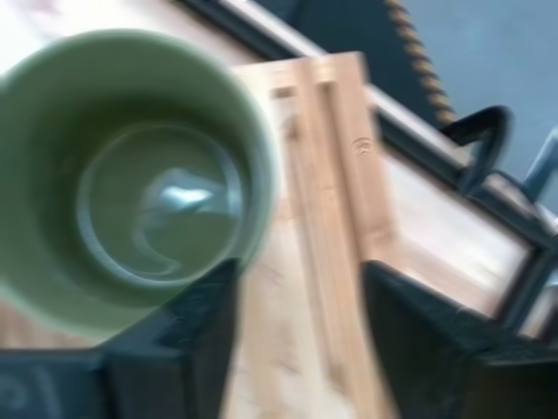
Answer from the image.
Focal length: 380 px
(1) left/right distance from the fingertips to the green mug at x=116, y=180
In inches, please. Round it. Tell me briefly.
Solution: From here, 3 inches to the left.
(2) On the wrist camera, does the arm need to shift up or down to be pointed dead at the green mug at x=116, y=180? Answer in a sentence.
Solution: Camera frame says up.
